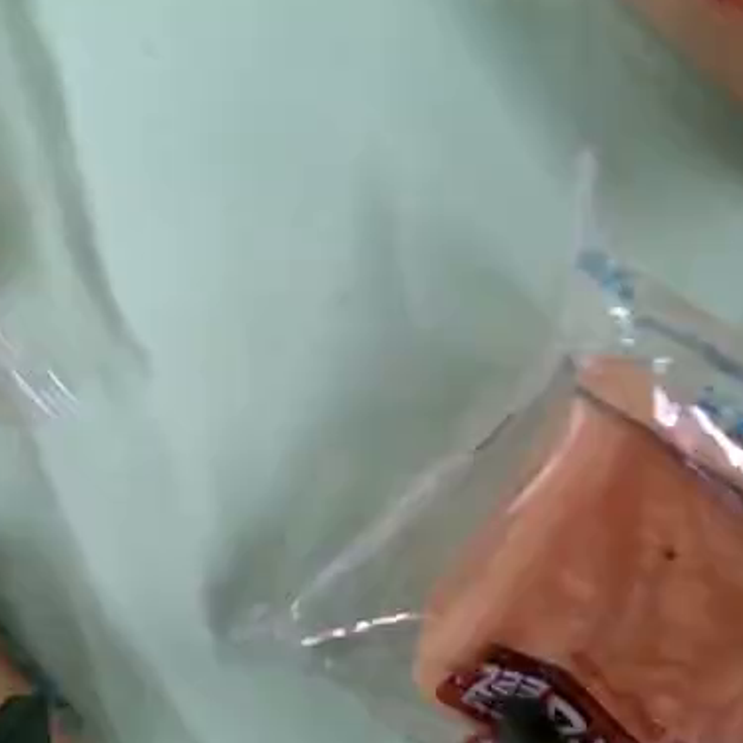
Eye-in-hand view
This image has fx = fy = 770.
Prompt: If someone accidentally deleted half the image and the golden-brown bread packs seen at (714, 650) vanished, which half went, left or right?
1) right
2) left
Response: 1

Prompt: Which vertical edge of the frame is the closest one to the golden-brown bread packs seen at (714, 650), right or left?
1) right
2) left
Response: 1

